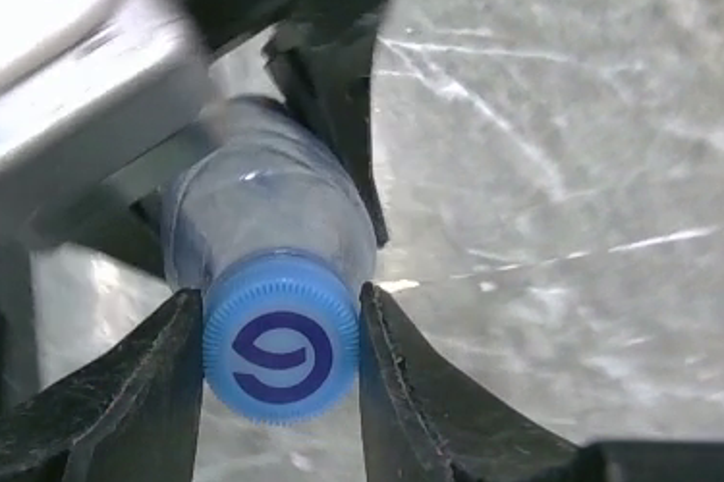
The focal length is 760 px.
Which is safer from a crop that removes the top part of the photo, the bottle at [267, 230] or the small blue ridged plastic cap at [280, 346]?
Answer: the small blue ridged plastic cap
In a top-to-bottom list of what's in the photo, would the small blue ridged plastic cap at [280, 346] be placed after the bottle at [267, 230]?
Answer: yes
